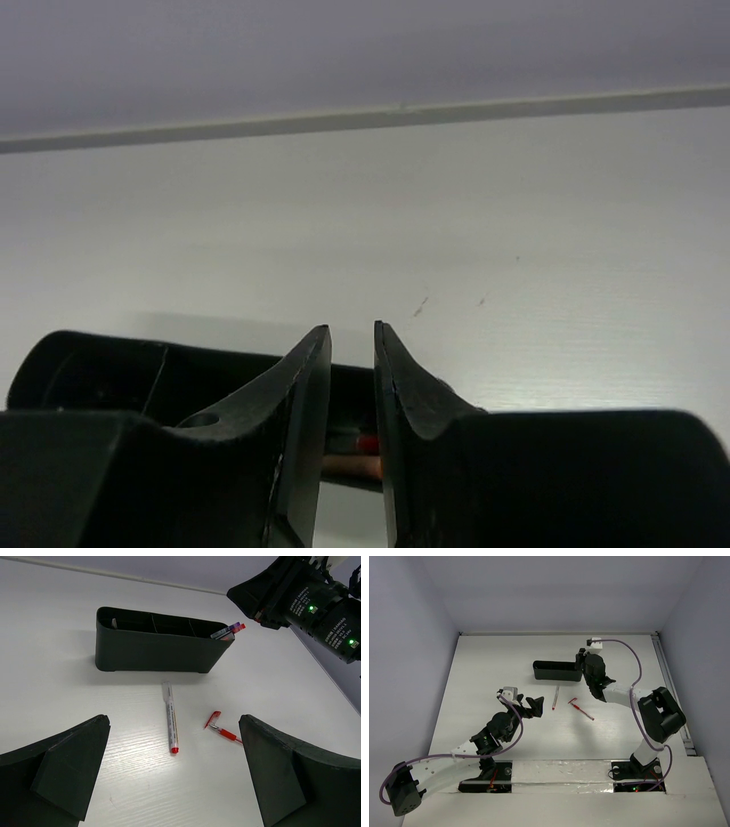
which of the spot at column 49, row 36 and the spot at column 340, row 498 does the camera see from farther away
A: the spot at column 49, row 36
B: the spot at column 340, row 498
A

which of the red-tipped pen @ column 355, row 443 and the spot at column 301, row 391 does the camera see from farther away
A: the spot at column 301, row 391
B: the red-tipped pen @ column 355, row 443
B

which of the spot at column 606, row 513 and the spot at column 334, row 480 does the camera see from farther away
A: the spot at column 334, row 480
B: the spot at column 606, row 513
A

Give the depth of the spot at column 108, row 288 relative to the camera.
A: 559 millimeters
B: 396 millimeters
B

